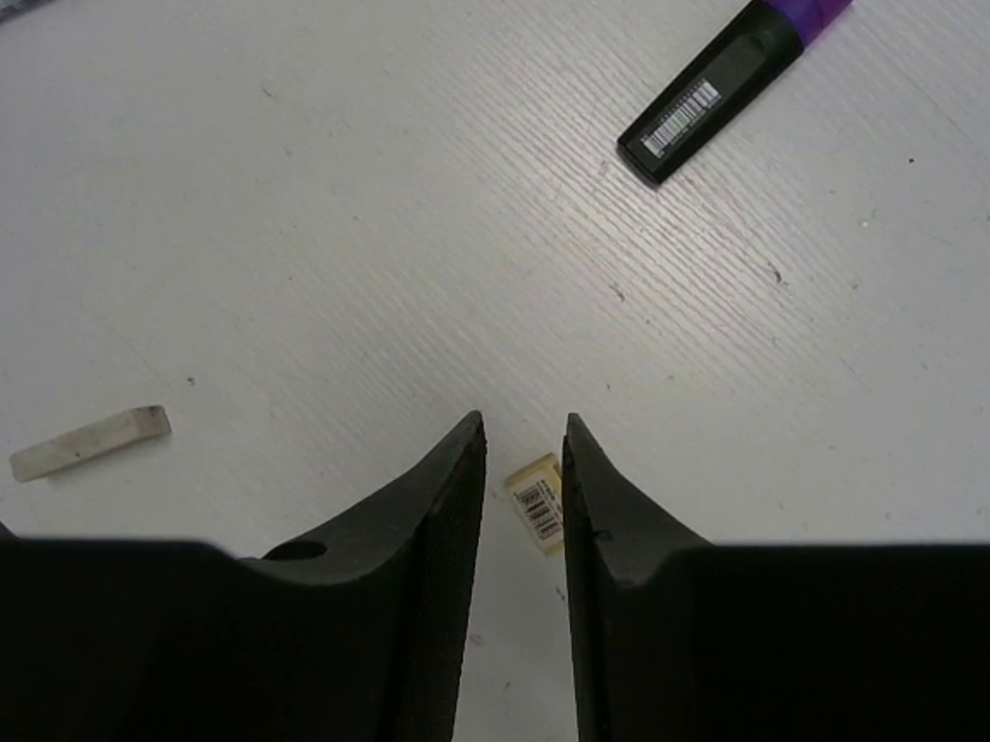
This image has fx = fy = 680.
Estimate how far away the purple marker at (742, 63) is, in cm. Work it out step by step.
Physical size: about 2.6 cm
Opposite edges: (716, 37), (766, 87)
Size in the image = sqrt((766 - 716)^2 + (87 - 37)^2) = 71 px
Depth = focal length * physical size / size in the image = 680 * 2.6 / 71 = 24.9 cm
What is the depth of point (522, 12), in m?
0.263
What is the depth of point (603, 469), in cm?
11.2
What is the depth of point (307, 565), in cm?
6.9
